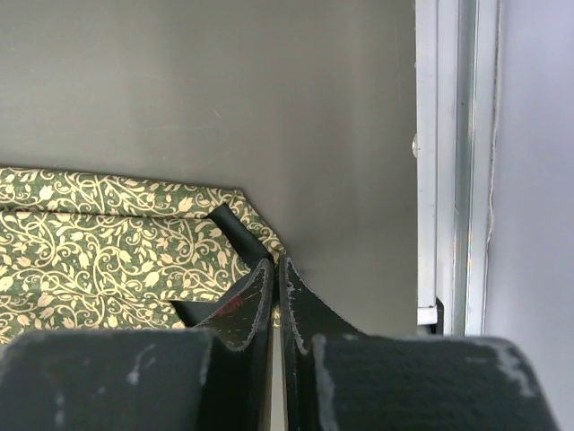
* **depth reading for pixel (472,180):** 7 inches
* **closer one (the pale metal frame rail at (448,153), pixel (47,192)):** pixel (47,192)
* **viewer distance to pixel (318,266):** 6 inches
* **pixel (405,123) distance from viewpoint:** 6 inches
